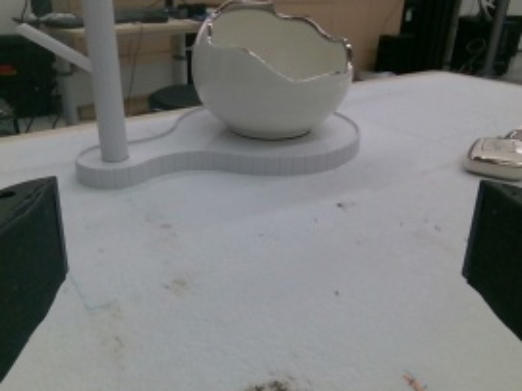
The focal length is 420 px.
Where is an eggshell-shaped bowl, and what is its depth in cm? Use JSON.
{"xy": [265, 93], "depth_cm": 31.0}
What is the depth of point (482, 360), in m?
0.16
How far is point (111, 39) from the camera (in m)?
0.28
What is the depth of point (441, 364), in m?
0.16
